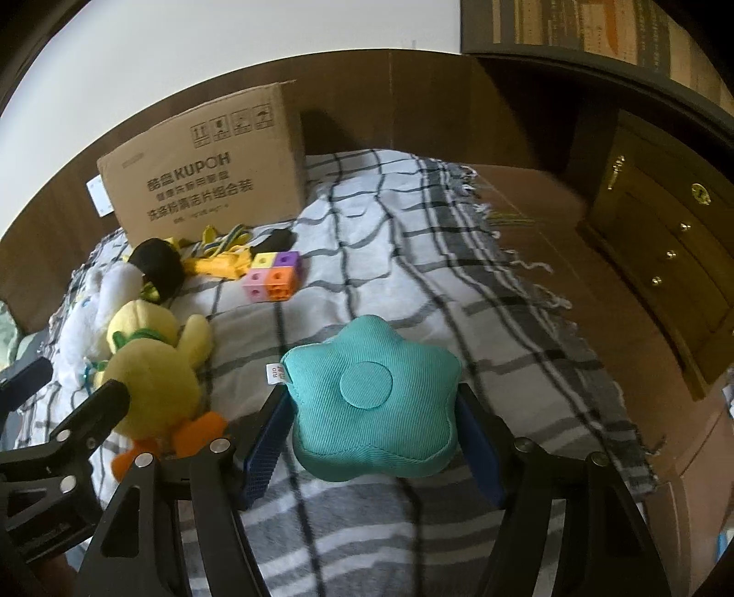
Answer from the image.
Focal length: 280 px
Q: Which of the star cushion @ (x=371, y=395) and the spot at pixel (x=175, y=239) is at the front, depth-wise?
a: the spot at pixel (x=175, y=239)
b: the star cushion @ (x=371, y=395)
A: b: the star cushion @ (x=371, y=395)
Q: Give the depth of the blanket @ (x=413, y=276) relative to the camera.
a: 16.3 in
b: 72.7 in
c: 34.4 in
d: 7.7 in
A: d: 7.7 in
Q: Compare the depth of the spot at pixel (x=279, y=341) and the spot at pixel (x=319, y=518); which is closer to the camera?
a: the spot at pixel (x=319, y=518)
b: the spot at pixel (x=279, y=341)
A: a: the spot at pixel (x=319, y=518)
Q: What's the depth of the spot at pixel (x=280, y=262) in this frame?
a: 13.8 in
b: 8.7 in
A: b: 8.7 in
